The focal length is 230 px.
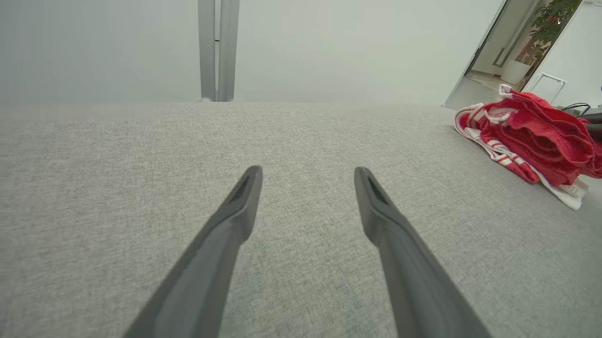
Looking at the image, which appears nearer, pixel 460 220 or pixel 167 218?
pixel 167 218

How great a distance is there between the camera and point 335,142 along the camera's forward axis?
0.829 ft

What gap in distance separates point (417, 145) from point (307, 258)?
22.9 centimetres

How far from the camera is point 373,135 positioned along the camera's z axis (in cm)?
28.7

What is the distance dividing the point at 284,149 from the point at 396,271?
16.4 centimetres

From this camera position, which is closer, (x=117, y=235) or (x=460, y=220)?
(x=117, y=235)

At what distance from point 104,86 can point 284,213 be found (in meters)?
0.542

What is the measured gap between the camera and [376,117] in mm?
356

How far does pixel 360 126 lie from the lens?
1.006 feet

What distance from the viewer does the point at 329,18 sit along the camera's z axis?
578mm

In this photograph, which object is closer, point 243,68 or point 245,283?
point 245,283

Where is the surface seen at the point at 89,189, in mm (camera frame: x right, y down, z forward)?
(-131, 18, 137)

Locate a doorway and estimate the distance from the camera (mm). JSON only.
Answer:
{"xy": [508, 52], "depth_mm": 3604}

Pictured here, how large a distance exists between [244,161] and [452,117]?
0.454m

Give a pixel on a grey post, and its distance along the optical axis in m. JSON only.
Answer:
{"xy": [219, 49], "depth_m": 0.520}

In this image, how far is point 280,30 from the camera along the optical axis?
0.546 meters

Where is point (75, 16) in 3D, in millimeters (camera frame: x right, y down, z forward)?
(-402, -257, 383)

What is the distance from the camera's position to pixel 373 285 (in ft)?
0.420

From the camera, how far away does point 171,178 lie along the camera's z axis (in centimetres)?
15.9
